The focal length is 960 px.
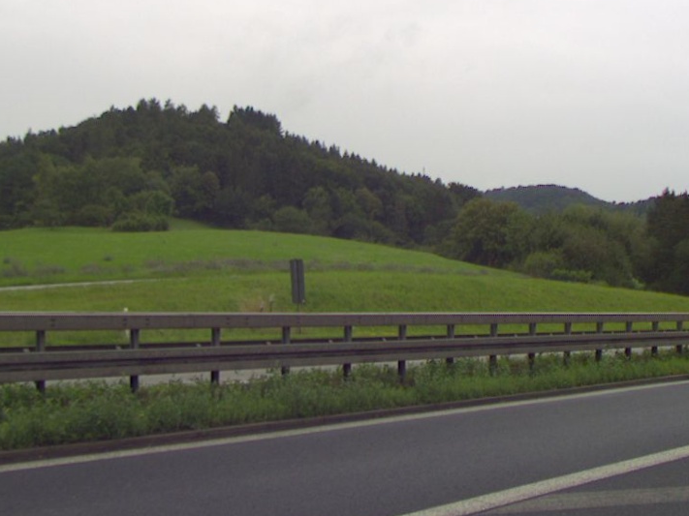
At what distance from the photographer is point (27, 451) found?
919cm

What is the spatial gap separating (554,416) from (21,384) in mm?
6786

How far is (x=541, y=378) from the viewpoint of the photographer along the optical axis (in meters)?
16.5

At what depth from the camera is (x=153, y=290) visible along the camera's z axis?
36.1m

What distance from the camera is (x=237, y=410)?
11.4 m

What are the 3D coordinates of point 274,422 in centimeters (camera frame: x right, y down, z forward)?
(-86, 194, 1167)

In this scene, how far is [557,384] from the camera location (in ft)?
55.0

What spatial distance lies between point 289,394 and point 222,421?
1.26m

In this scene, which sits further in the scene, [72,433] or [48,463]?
[72,433]

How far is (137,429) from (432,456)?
3.27 metres

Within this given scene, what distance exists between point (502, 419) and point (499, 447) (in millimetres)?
2459

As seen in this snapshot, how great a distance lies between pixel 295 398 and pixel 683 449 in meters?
4.62

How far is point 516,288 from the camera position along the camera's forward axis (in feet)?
177

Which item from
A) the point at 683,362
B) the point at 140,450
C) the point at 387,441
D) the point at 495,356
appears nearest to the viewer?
the point at 140,450

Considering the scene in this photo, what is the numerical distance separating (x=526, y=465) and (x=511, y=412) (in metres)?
4.04

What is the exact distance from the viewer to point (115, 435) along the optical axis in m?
10.0

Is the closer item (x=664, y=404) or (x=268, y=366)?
(x=268, y=366)

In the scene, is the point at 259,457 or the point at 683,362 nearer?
the point at 259,457

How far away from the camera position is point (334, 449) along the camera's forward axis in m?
9.71

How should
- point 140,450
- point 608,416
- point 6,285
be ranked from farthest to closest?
point 6,285 → point 608,416 → point 140,450

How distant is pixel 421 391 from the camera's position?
552 inches

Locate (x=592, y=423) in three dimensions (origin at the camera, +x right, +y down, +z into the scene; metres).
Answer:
(3.03, 1.97, 12.01)

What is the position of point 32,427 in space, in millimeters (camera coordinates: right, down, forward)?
(-3133, 1633, 9382)
